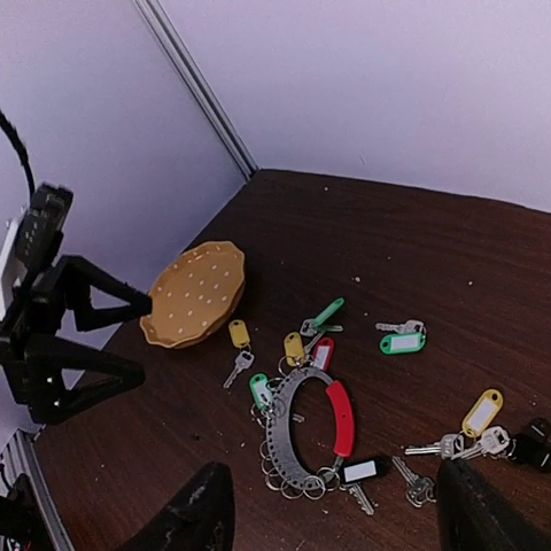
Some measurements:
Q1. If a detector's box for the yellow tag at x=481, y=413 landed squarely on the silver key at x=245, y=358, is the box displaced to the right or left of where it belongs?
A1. Left

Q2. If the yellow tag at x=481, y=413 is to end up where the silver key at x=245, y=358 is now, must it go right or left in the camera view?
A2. Left

